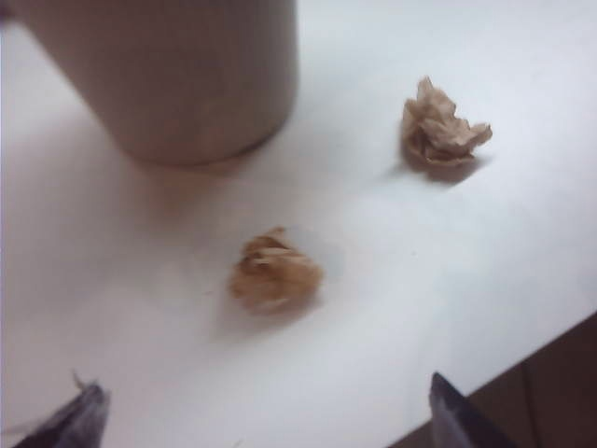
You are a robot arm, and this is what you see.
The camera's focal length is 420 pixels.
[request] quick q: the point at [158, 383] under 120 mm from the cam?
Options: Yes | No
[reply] No
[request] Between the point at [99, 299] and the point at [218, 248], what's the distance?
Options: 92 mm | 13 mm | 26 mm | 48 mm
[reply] 92 mm
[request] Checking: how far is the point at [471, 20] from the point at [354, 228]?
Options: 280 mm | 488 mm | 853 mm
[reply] 280 mm
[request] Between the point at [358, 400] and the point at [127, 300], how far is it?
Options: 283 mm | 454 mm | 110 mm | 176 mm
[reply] 176 mm
